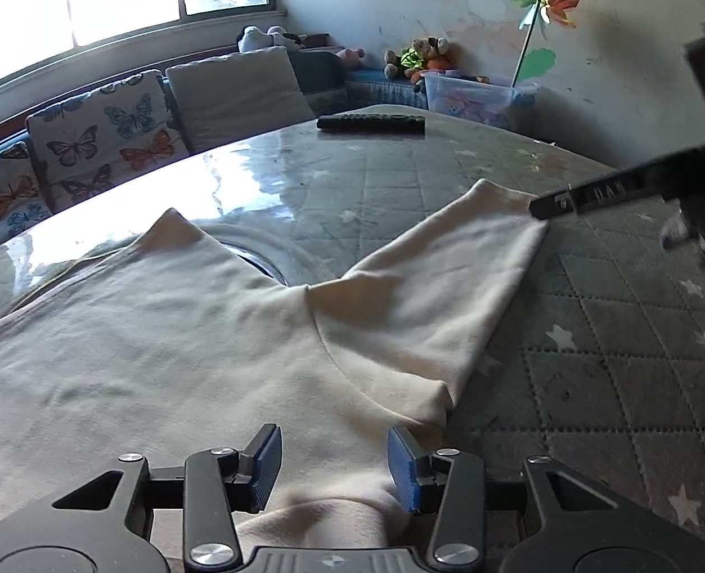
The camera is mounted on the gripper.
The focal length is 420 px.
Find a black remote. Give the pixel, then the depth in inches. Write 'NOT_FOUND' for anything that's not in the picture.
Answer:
(370, 124), 24 inches
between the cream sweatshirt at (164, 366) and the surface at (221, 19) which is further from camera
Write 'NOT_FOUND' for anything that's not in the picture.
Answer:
the surface at (221, 19)
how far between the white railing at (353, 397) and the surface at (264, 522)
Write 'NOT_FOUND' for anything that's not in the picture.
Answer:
NOT_FOUND
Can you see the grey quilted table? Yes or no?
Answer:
yes
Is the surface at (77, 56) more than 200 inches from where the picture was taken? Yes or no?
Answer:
no
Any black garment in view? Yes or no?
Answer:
no
